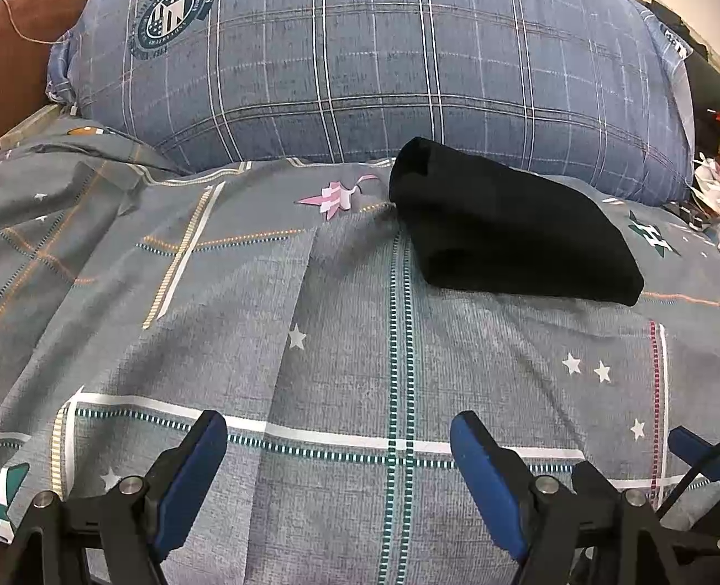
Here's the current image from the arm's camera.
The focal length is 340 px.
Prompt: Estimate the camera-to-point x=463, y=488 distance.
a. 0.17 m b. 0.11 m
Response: a.

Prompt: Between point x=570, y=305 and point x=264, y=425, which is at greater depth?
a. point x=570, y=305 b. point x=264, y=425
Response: a.

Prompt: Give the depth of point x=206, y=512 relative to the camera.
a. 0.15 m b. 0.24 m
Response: a.

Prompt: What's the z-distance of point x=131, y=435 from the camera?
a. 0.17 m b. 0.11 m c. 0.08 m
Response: a.

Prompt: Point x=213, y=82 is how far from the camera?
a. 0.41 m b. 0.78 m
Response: a.

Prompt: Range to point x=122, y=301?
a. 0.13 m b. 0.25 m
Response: b.

